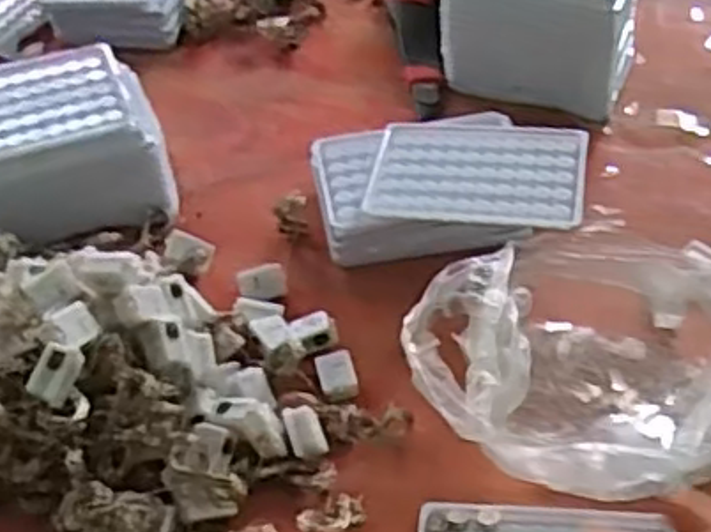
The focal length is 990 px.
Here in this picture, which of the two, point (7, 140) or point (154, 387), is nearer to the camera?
point (154, 387)

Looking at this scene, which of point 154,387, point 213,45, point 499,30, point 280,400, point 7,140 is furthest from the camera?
point 213,45

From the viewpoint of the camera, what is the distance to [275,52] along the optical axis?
82.1 cm

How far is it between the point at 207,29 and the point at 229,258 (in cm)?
26.8

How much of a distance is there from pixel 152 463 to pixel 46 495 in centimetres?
5.6

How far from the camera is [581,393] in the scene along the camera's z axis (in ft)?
1.81

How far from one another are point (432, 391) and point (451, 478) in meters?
0.05

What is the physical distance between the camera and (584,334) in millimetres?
581

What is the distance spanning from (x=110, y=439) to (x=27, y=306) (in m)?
0.08

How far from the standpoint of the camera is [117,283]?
0.52 metres

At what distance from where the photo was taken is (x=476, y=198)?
59.8 centimetres

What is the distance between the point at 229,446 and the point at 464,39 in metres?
0.37

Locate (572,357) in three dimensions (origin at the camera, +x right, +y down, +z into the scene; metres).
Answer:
(0.127, 0.054, 0.571)

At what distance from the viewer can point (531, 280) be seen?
0.57 metres

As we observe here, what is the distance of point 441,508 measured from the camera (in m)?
0.49

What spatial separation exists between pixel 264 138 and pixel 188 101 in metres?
0.07

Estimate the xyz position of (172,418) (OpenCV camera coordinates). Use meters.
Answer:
(-0.090, 0.076, 0.501)

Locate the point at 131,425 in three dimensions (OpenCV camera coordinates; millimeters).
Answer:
(-107, 77, 491)

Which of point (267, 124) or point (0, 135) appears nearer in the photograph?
point (0, 135)

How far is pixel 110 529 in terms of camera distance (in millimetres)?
472

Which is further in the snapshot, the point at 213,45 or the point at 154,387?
the point at 213,45

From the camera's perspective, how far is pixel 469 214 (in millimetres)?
591

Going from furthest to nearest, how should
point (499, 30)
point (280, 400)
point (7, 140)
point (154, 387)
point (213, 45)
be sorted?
point (213, 45)
point (499, 30)
point (7, 140)
point (280, 400)
point (154, 387)
